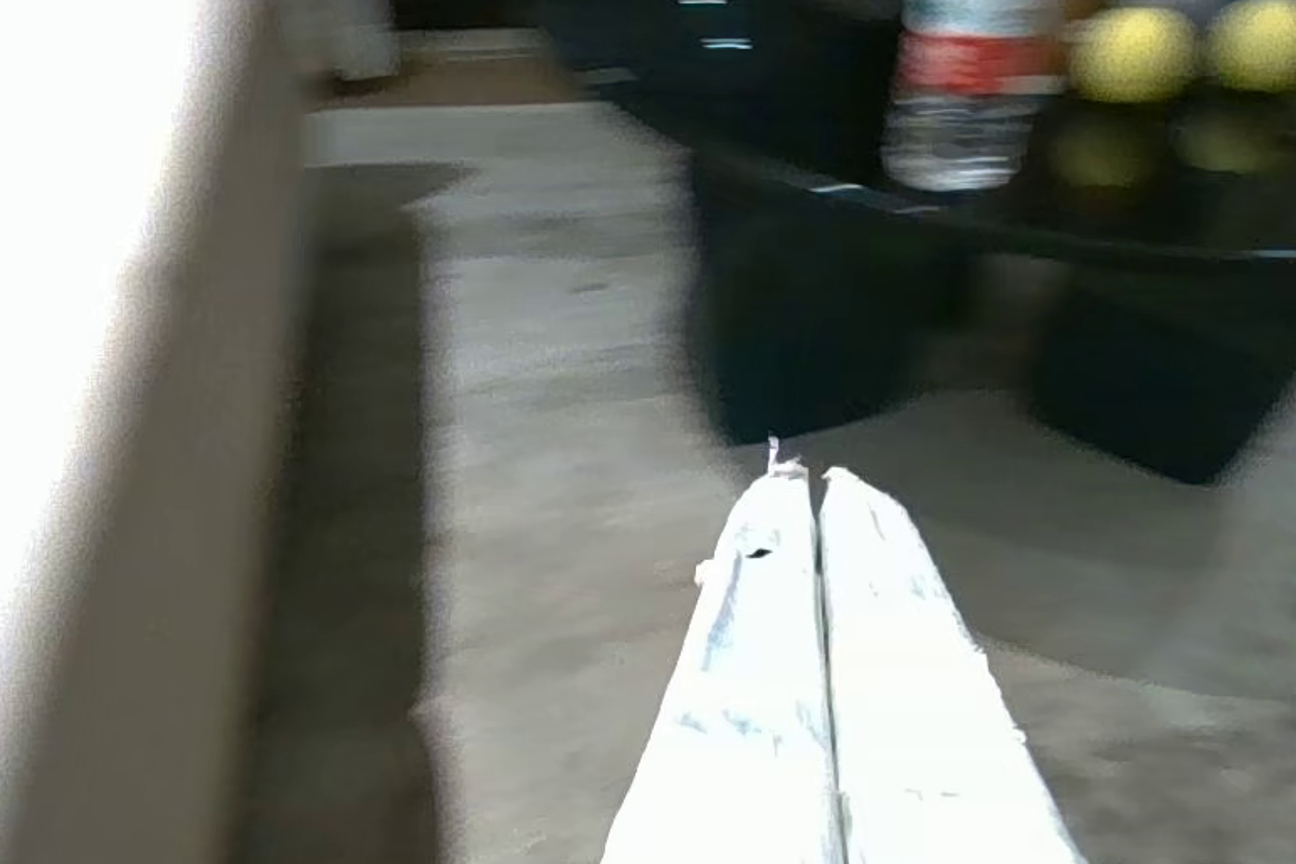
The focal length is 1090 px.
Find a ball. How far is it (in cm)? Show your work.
Position in the image: (1137, 39)
Edges: (1074, 55), (1194, 55)
Size in the image = 1194 - 1074 = 120 px
Actual size ~ 8.1 cm
Depth = focal length * actual size / size in the image = 1090 * 8.1 / 120 = 73.6 cm
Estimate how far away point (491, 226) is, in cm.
149.5
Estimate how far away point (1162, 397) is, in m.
1.114
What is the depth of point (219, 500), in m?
0.698
